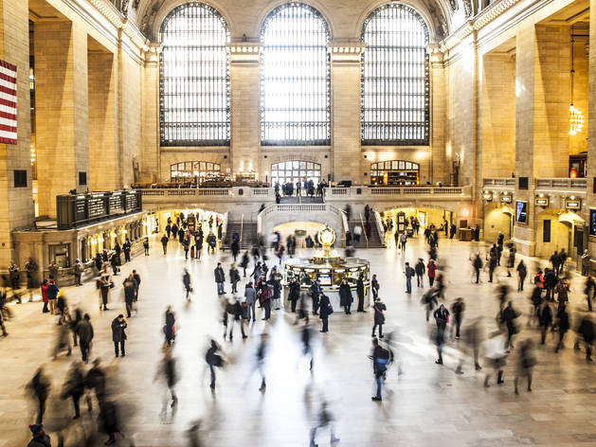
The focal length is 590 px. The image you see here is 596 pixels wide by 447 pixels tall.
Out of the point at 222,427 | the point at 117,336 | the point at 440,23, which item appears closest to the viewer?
the point at 222,427

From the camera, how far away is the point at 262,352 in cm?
1090

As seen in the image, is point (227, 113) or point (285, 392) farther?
point (227, 113)

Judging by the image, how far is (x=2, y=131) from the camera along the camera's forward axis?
19774 millimetres

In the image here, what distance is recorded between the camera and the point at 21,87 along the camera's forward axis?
2185 cm

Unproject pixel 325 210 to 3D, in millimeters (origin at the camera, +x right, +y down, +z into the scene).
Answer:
(1567, -729, 33374)

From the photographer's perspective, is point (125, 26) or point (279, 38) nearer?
point (125, 26)

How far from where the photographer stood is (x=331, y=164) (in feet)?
144

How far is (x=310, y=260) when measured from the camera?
18.0 metres

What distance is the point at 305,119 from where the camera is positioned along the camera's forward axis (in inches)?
1738

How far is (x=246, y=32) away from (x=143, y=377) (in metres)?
35.0

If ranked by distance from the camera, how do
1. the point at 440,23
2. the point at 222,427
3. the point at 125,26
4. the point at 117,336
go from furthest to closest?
the point at 440,23 > the point at 125,26 > the point at 117,336 > the point at 222,427

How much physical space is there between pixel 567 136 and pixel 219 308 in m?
20.4

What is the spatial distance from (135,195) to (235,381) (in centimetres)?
2322

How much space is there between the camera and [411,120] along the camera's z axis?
146ft

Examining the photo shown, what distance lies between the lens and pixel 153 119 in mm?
43134

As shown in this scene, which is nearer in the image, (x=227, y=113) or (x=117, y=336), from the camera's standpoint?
(x=117, y=336)

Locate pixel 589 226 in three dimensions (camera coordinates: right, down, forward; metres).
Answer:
(11.41, 0.13, 22.88)

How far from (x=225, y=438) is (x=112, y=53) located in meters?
30.4

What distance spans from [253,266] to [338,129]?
20518 millimetres

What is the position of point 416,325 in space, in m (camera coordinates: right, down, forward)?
(3.14, 2.70, 15.51)

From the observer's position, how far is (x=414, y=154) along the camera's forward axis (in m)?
44.3

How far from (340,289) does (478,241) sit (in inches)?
841
